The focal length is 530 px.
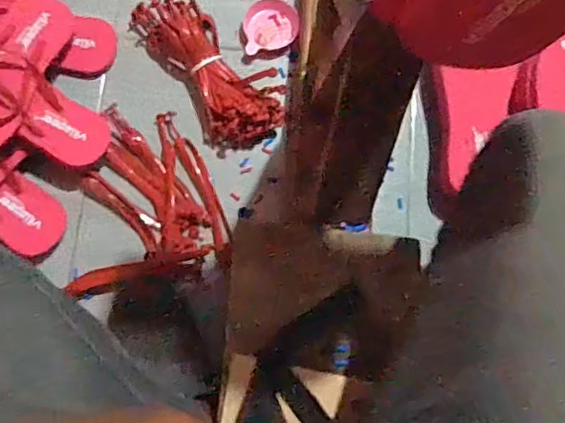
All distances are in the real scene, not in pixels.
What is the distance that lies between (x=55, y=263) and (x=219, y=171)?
8.57 inches

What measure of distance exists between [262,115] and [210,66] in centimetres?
8.7

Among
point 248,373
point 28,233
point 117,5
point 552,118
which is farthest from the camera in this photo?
point 117,5

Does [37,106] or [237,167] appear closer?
[37,106]

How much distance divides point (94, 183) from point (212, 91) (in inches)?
7.09

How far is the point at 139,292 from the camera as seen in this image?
0.610 meters

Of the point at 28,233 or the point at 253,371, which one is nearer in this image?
the point at 253,371

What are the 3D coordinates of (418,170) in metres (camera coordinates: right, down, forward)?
(0.169, -0.055, 0.683)

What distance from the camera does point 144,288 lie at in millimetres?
612

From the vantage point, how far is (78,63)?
624mm

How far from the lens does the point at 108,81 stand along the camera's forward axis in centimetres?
63.9

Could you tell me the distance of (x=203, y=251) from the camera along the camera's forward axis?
0.635 meters

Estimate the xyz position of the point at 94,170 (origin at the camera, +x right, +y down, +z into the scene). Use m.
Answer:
(-0.228, -0.050, 0.624)

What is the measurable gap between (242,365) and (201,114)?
0.302 m

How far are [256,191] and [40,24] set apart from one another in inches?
12.84

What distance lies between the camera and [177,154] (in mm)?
644

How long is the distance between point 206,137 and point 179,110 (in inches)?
1.93

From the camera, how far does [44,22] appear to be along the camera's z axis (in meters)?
0.590

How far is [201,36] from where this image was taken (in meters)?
0.631

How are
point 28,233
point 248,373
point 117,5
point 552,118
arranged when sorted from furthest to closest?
1. point 117,5
2. point 28,233
3. point 248,373
4. point 552,118

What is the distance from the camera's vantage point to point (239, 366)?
53.1cm

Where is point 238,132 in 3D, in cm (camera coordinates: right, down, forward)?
(-5.4, -9.6, 62.6)

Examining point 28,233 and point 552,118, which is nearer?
point 552,118
